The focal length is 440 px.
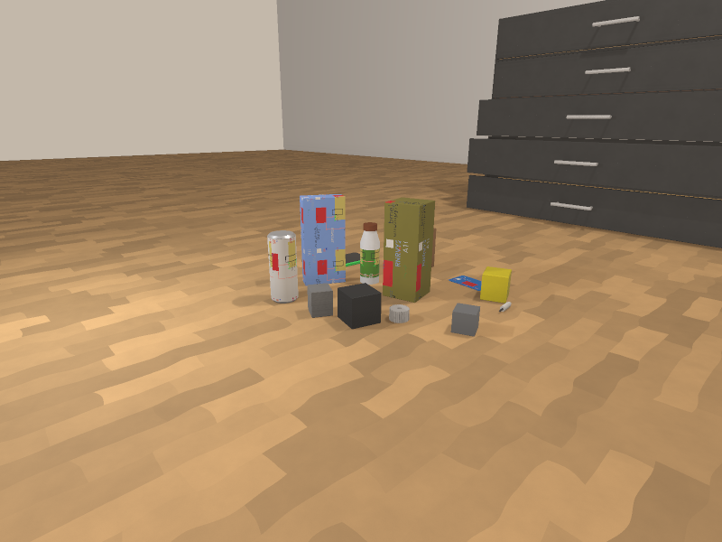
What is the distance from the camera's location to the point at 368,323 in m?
0.767

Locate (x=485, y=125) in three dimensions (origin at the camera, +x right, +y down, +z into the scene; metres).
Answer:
(0.479, -0.559, 1.704)

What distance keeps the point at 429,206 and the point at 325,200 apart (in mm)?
214

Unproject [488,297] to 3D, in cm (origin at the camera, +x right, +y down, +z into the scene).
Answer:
(25.2, 5.2, 87.6)

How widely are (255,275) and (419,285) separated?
387 millimetres

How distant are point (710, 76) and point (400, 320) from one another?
1228 mm

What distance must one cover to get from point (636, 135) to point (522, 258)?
0.593m

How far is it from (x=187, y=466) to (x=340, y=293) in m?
0.386

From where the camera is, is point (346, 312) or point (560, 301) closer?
point (346, 312)

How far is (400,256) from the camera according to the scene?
2.810ft

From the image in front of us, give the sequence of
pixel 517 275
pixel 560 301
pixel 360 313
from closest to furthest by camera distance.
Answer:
pixel 360 313 < pixel 560 301 < pixel 517 275

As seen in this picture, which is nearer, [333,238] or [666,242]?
[333,238]

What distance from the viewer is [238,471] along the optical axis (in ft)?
1.461

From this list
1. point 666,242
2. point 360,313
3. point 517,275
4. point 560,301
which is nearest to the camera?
point 360,313

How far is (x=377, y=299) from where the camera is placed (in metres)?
0.761

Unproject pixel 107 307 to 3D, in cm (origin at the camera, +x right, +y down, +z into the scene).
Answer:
(-47.7, 6.9, 83.7)

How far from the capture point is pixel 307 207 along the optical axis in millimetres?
902

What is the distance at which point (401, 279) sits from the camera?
869mm

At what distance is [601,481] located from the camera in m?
0.437

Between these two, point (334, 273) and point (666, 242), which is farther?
point (666, 242)

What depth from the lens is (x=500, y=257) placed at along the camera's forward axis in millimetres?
1163

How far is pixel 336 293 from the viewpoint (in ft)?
3.003

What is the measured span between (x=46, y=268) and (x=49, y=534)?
2.834 feet
